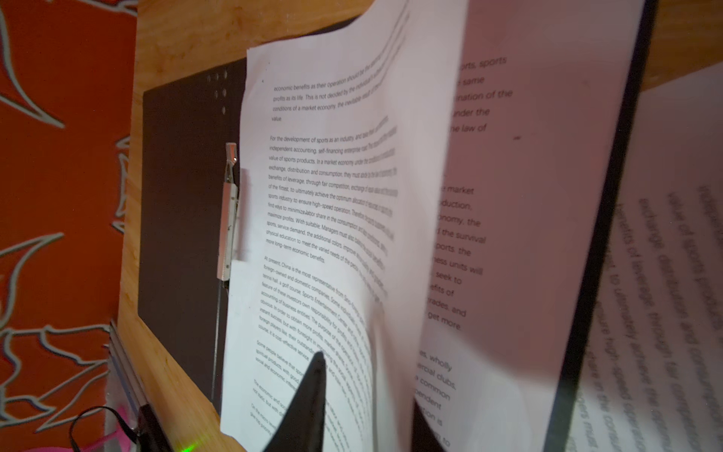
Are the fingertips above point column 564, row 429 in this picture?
yes
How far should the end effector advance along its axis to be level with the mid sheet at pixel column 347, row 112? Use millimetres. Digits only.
101
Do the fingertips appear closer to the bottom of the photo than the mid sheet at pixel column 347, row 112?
yes
